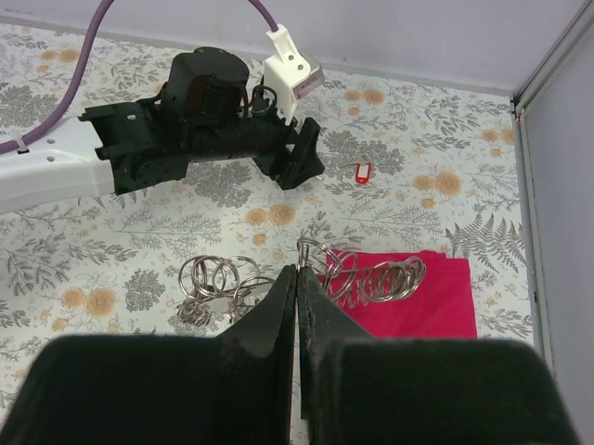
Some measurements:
(1) How much more depth does the surface at (489,38) have than the surface at (148,107)? No need to be exact.
Solution: Close to 272 millimeters.
(2) distance from camera to the surface at (339,151)? No need to be exact.
Solution: I'd estimate 629 millimeters.
(3) Work out whether the surface at (311,32) or the surface at (126,184) is the more distant one.
Solution: It would be the surface at (311,32).
(4) Using depth, how far is the surface at (1,120) from the surface at (339,151)? No need to be exact.
Solution: About 606 millimeters, straight-line.
(5) Depth reading at the surface at (1,120)? No need to be exact.
Solution: It's 644 millimeters away.
(6) what depth is the surface at (128,61) at
No need to be exact.
Solution: The camera is 716 millimeters from the surface at (128,61).
(7) distance from the surface at (489,38) to the surface at (128,61)? No need to be exact.
Solution: The distance is about 683 millimeters.
